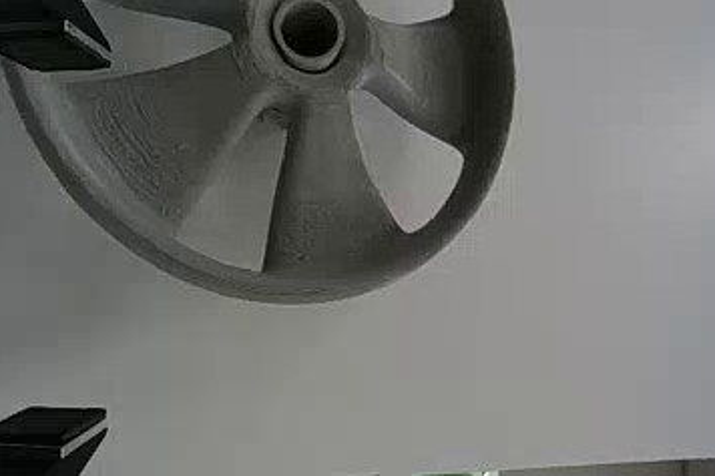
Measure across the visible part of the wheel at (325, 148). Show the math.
True span ≈ 25.9 cm
Edge pixels: (41, 148), (503, 148)
Span in pixels = 503 - 41 = 462 px
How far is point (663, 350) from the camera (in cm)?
40.7
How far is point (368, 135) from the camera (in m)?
0.356
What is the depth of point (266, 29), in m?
0.229
